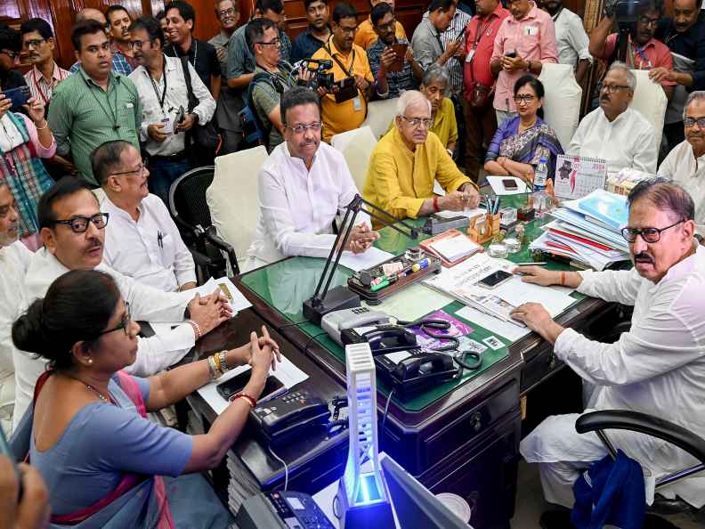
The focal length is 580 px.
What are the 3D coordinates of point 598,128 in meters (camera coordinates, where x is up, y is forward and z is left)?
(0.84, 3.57, -1.52)

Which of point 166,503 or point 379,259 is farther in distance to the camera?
point 379,259

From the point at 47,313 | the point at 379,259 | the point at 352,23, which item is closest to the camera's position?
the point at 47,313

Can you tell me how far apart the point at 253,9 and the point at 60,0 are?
67.8 inches

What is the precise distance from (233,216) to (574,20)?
3.50 m

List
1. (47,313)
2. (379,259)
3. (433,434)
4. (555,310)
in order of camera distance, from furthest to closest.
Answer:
1. (379,259)
2. (555,310)
3. (433,434)
4. (47,313)

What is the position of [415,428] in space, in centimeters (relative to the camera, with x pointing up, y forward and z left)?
(-44, 157, -17)

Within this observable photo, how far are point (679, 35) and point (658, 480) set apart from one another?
3.65 meters

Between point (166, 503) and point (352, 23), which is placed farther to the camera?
point (352, 23)

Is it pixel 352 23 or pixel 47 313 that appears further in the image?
pixel 352 23

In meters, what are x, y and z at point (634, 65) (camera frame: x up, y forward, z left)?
(1.42, 4.15, -2.01)

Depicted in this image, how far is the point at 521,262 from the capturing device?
7.86ft

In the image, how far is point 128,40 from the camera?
13.4 feet

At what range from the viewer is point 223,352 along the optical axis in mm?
1839

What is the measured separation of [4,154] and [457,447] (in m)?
2.81

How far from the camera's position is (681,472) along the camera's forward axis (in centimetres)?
179

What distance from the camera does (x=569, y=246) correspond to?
238 cm

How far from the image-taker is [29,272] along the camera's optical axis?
1.98m

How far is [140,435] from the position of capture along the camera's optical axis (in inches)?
53.8

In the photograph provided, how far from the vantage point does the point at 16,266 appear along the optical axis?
225 centimetres

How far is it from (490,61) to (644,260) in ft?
11.1

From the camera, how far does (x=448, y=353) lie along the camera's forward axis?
5.82ft

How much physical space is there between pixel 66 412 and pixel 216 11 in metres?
4.78
